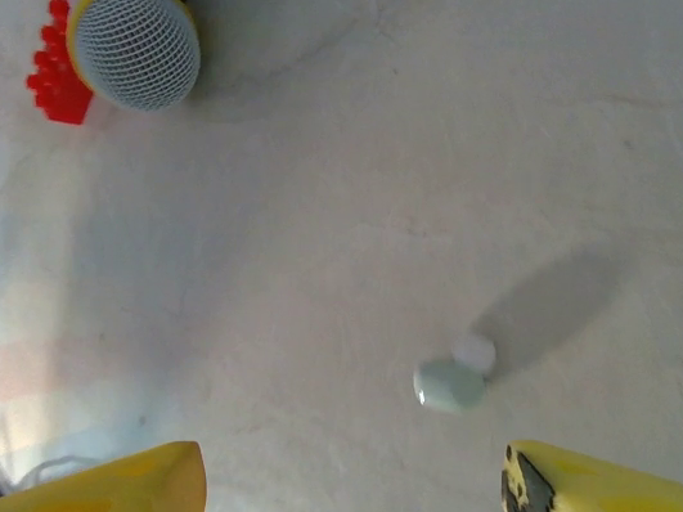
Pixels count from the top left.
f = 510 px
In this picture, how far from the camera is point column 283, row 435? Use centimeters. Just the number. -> 20.9
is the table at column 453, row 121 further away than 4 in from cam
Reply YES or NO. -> YES
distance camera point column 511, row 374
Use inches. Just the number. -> 5.8
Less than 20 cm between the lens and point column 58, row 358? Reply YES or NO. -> NO
